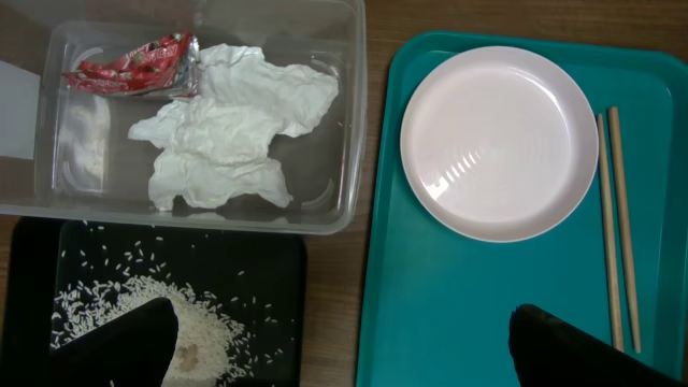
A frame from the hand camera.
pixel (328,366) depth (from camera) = 34.6 centimeters
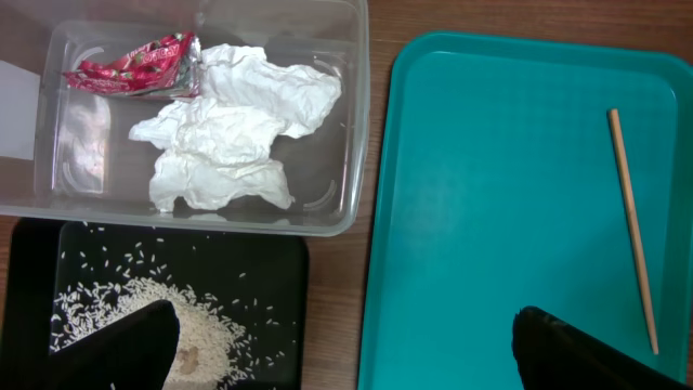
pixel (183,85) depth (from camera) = 32.1 centimeters
